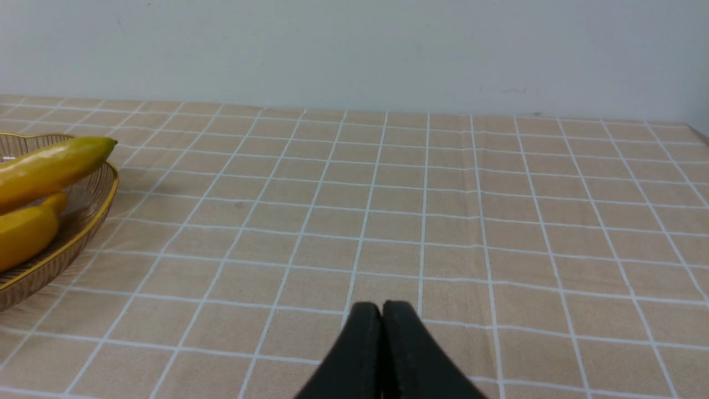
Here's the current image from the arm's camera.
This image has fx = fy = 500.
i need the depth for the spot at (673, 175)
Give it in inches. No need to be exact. 18 inches
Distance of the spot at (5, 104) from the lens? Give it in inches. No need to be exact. 23 inches
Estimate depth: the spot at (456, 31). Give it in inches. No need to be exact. 20 inches
